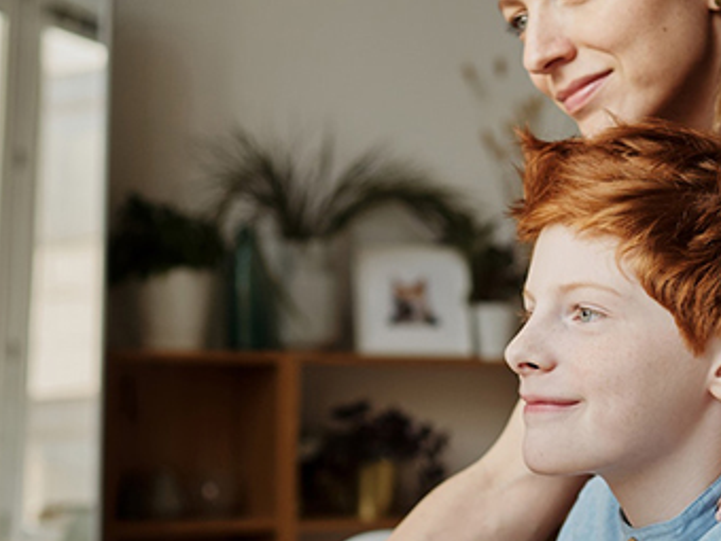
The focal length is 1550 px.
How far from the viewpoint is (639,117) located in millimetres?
1110

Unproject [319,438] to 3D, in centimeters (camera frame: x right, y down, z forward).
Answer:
(-11, 46, 430)

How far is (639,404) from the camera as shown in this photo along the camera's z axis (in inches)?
34.6

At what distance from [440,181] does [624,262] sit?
3.69 meters

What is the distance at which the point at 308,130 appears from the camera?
437 centimetres

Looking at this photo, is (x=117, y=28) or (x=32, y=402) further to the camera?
(x=117, y=28)

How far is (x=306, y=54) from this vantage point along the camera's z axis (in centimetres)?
438

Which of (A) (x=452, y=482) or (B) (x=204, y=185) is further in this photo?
(B) (x=204, y=185)

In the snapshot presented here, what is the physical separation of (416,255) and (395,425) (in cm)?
47

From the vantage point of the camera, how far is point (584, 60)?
1.12 metres

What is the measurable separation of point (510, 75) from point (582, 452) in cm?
385

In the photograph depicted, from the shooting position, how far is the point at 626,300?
2.90ft

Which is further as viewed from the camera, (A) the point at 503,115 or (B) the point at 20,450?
(A) the point at 503,115

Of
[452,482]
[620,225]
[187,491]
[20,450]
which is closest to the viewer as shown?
[620,225]

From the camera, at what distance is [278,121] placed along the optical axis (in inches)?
170

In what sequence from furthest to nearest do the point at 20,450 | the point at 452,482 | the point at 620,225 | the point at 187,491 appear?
the point at 187,491
the point at 20,450
the point at 452,482
the point at 620,225

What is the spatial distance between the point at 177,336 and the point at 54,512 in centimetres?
60

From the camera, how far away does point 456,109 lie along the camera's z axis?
15.0 ft

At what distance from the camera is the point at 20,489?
11.3 feet

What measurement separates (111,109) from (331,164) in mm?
750

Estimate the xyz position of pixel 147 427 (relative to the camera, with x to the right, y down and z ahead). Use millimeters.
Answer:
(-547, 406, 4069)

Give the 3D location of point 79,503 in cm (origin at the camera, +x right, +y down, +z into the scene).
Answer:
(-62, 52, 351)

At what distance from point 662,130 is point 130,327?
10.5 feet
